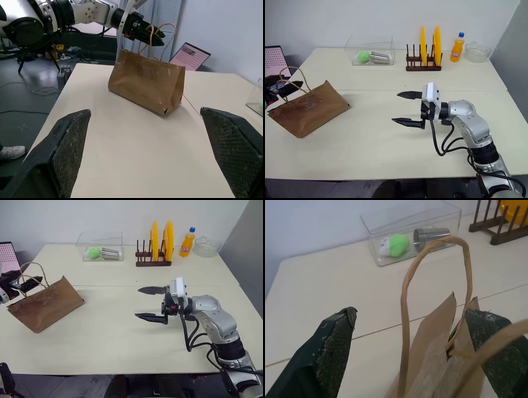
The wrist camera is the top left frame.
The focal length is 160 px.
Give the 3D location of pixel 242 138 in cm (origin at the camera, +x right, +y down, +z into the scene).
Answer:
(4.6, 1.6, 6.5)

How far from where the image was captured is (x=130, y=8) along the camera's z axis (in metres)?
0.373

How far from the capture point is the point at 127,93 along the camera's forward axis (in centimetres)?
45.4

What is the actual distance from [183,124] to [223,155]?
12.92 inches

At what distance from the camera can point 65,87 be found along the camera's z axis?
0.482m

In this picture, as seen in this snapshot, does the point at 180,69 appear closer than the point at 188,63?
Yes

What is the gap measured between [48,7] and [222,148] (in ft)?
1.198

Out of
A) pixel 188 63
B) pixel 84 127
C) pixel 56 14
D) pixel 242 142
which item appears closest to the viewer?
pixel 242 142

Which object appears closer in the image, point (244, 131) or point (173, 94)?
point (244, 131)

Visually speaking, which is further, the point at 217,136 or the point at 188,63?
the point at 188,63

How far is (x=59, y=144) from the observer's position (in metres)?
0.062

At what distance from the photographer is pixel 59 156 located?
0.061m

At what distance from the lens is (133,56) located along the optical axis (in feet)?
1.504

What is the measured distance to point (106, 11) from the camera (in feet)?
1.284

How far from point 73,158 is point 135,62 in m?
0.406

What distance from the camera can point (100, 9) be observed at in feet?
1.261

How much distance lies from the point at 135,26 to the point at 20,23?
9.33 inches

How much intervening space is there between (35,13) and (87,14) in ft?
0.387

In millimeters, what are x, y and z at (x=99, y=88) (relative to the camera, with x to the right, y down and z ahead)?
(-90, -30, 498)

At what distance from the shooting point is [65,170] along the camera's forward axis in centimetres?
6.6

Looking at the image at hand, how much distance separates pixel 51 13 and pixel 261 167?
15.01 inches

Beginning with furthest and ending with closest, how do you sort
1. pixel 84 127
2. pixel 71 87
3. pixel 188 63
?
pixel 188 63 → pixel 71 87 → pixel 84 127

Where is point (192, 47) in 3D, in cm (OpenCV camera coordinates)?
(41.9, -33.9, 106.3)
